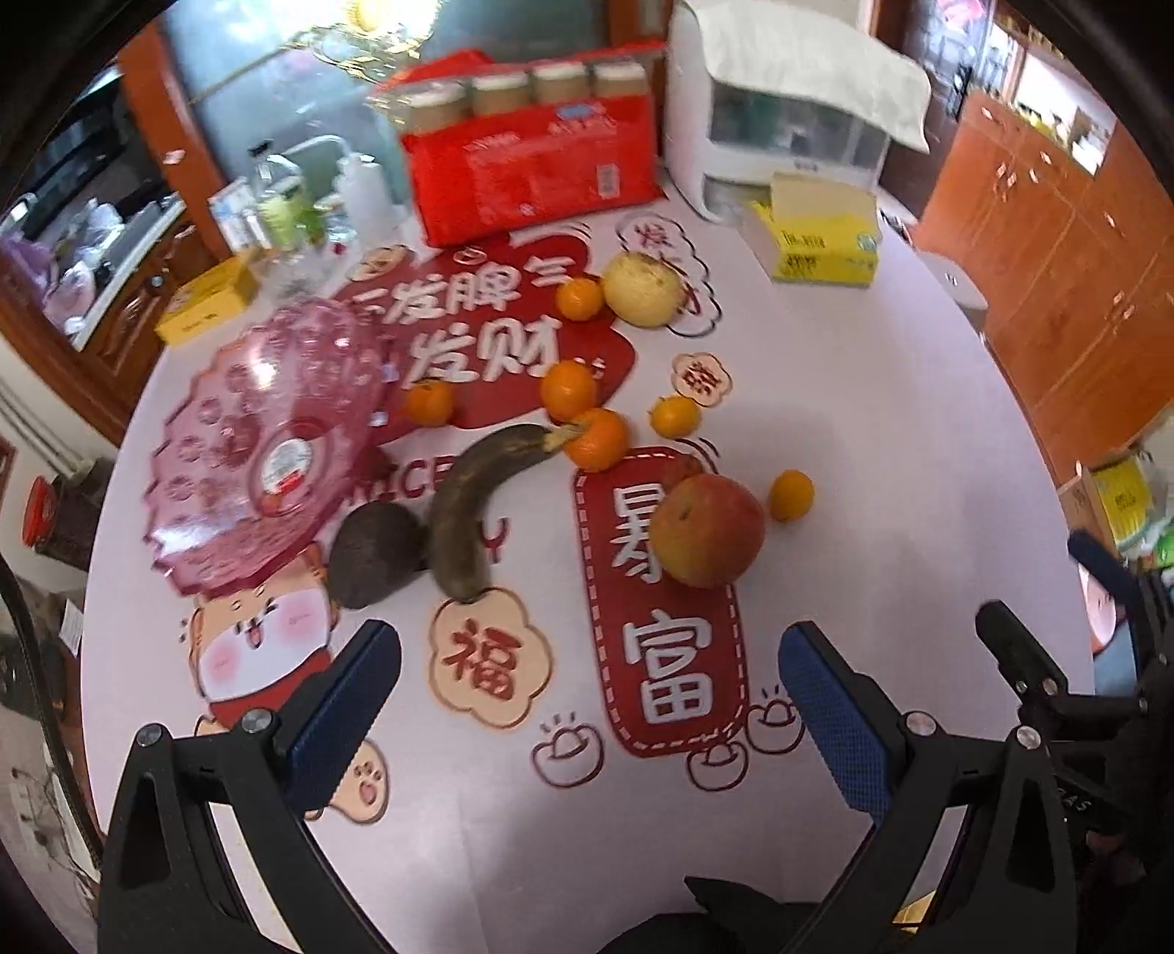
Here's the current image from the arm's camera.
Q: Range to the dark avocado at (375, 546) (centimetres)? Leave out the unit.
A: 25.4
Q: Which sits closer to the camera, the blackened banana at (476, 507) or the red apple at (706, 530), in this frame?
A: red apple
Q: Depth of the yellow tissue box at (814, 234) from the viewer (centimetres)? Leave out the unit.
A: 36.6
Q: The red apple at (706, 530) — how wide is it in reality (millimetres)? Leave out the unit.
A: 69
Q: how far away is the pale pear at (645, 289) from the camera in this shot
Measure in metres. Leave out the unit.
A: 0.335
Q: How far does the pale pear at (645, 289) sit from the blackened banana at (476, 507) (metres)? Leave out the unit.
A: 0.216
